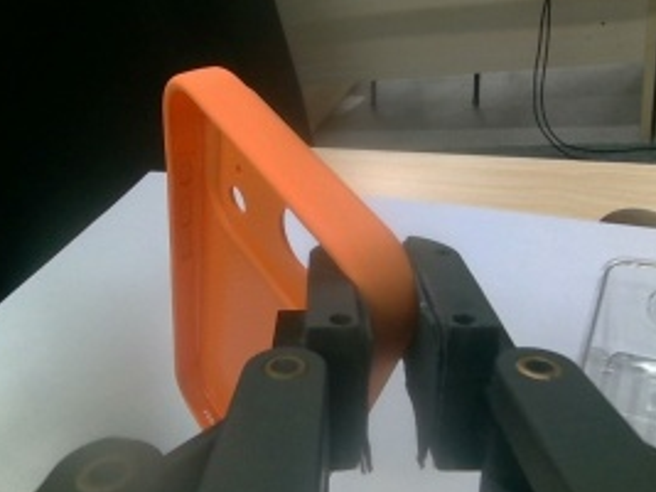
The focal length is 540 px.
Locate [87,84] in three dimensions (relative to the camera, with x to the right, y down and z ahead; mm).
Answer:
(-566, -379, 1256)

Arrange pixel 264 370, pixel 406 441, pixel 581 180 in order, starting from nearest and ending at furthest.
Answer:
1. pixel 264 370
2. pixel 406 441
3. pixel 581 180

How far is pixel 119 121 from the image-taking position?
135.4 centimetres

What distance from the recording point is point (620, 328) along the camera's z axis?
290 mm

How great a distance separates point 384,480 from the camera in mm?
292

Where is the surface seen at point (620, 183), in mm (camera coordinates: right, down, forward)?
(242, -52, 438)

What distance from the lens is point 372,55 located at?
164.2cm

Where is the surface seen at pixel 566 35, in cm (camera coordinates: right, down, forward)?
(60.6, -53.4, 134.8)

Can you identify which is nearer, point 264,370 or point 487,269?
point 264,370

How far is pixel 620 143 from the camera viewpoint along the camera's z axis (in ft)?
4.92

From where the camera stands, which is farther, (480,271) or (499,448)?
(480,271)

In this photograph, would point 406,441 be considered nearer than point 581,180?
Yes

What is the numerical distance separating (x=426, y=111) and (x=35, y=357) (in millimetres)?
1748

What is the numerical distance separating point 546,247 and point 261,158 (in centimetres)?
32.9

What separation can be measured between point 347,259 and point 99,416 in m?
0.38

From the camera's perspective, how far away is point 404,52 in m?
1.58

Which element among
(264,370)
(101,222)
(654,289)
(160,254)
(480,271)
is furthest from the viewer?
(101,222)

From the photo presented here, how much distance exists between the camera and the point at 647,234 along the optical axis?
14.16 inches

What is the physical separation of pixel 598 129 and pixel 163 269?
4.903 ft

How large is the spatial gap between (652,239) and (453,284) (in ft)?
1.11

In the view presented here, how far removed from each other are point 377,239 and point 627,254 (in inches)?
13.02

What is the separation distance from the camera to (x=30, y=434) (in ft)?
1.33

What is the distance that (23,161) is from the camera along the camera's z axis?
107.8cm
